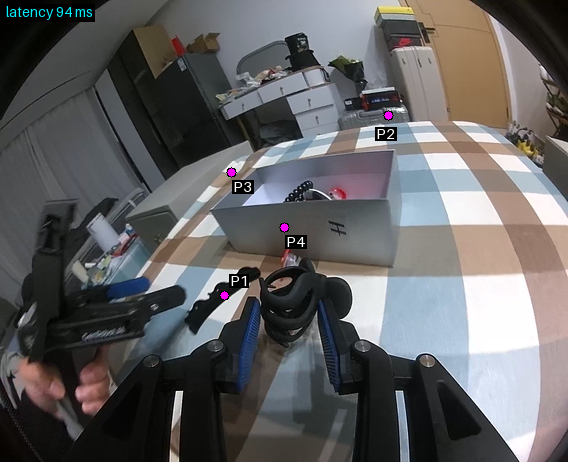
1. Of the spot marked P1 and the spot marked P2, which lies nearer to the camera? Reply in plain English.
Of the spot marked P1 and the spot marked P2, the one in front from the camera's view is the spot marked P1.
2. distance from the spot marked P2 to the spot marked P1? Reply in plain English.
A string stretched from the spot marked P2 to the spot marked P1 would measure 53.8 inches.
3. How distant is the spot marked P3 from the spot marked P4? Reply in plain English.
Straight-line distance, the spot marked P4 to the spot marked P3: 17.1 inches.
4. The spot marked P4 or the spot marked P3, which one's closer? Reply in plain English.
Depth-wise, of the spot marked P3 and the spot marked P4, the nearer is the spot marked P4.
